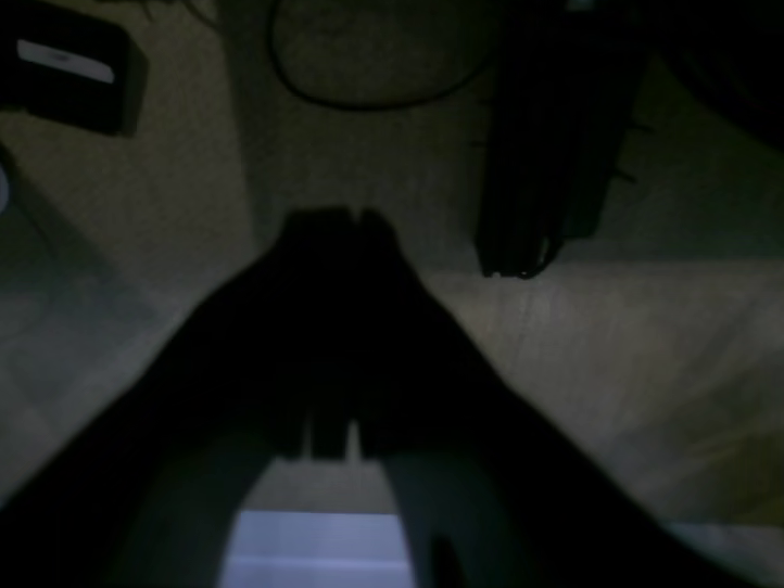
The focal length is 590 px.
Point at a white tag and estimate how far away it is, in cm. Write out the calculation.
Position in the image: (33, 52)
Opposite edges: (17, 48), (114, 75)
Size in the image = sqrt((114 - 17)^2 + (75 - 48)^2) = 101 px
Real size: about 10.4 cm
Depth = focal length * real size / size in the image = 590 * 10.4 / 101 = 60.8 cm
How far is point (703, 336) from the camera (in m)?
0.81
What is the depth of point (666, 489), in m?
1.03
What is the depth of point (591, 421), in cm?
93.8
